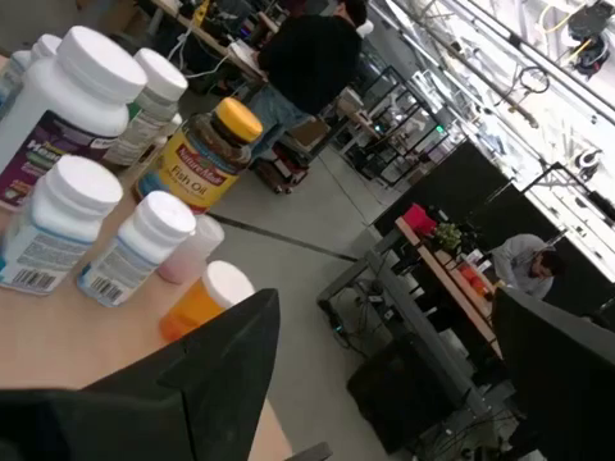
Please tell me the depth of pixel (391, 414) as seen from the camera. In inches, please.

86.3

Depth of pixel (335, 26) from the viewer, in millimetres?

2298

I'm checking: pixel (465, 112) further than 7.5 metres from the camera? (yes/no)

no

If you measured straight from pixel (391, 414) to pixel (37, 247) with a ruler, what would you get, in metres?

2.257

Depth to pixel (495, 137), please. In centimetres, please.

413.5

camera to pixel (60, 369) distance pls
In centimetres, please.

25.7

